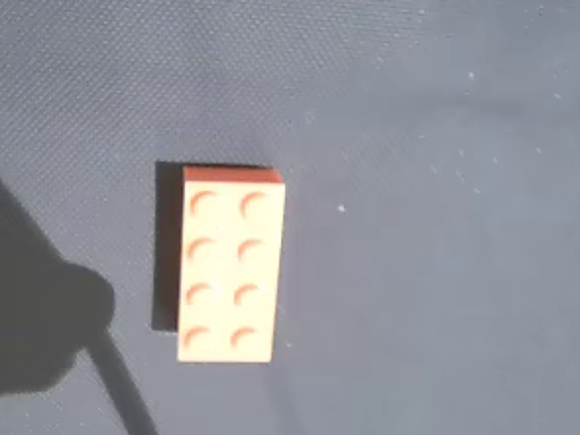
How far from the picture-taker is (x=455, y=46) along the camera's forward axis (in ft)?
0.387

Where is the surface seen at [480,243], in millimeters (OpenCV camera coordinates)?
(32, 5, 126)

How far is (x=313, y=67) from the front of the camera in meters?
0.114

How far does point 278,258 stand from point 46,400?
0.164 feet

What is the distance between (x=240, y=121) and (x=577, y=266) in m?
0.065

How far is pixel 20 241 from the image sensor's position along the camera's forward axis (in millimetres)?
110

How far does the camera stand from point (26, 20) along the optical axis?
4.08 inches

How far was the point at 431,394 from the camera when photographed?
0.132 metres

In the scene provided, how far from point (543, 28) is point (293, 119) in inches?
1.63

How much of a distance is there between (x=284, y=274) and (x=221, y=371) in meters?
0.021

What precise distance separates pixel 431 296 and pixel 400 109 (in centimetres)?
3.4

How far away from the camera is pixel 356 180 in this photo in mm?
120

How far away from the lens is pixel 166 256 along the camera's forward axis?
0.116 m

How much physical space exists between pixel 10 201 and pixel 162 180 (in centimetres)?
2.6

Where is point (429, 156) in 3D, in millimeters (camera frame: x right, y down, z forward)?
(23, -10, 121)

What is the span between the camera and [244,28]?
0.363 feet

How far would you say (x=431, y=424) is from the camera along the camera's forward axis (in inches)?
5.24

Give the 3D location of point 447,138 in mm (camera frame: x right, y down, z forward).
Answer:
(25, -13, 121)
